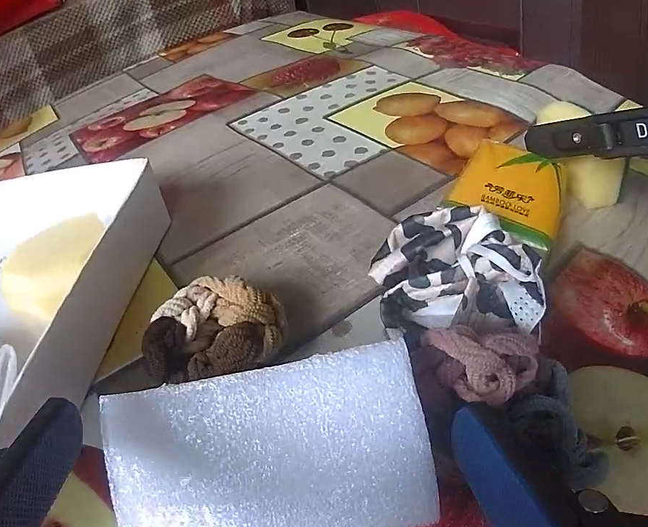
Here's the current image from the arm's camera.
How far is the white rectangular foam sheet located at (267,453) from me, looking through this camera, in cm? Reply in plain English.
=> Roughly 10.3 cm.
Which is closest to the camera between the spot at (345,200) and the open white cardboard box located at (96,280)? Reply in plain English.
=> The nearer one is the open white cardboard box located at (96,280).
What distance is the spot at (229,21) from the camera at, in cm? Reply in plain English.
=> Close to 63.5 cm.
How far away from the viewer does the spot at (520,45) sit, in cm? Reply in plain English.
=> Around 62.1 cm.
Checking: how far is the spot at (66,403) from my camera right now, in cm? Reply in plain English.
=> That's 9.3 cm.
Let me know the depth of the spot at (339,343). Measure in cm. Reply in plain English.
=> The depth is 16.9 cm.
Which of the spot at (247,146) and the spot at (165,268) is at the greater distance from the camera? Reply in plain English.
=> The spot at (247,146) lies farther out.
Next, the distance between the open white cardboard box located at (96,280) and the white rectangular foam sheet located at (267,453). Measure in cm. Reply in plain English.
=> That's roughly 10.6 cm.
